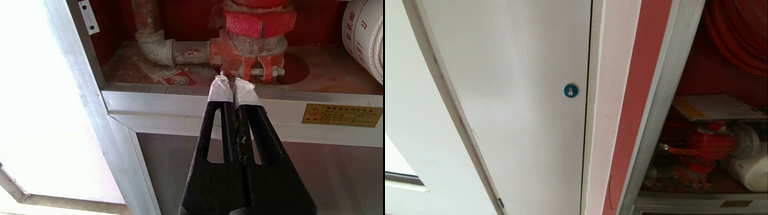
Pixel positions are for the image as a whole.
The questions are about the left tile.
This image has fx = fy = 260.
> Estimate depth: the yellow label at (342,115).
Approx. 0.32m
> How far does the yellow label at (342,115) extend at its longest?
Approx. 0.09m
